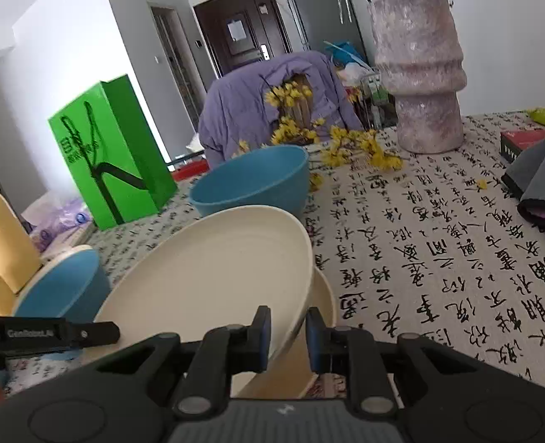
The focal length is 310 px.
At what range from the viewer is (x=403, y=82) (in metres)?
0.373

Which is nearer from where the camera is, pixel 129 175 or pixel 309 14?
pixel 129 175

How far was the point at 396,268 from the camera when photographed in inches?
10.02

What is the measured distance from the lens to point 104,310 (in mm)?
211

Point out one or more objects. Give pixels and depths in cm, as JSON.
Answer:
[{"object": "mottled vase", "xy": [420, 73], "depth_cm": 35.3}]

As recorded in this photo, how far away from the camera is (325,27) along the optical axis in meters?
2.464

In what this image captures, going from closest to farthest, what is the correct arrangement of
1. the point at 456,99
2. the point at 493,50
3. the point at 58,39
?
the point at 456,99, the point at 493,50, the point at 58,39

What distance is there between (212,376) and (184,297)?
15.9 centimetres

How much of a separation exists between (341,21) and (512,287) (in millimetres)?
2954

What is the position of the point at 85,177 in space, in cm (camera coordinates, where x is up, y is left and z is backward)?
(9.3, 37.5, -54.1)

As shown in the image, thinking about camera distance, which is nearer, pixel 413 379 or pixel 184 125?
pixel 413 379

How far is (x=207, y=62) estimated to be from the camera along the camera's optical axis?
4195 mm

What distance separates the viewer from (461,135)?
0.404 metres

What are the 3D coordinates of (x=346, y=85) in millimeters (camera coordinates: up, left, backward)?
(891, -471, -1856)

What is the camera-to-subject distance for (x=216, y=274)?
0.218 m

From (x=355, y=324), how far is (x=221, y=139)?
3.390ft

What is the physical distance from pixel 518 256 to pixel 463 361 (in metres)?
0.220

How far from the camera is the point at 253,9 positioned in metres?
3.850
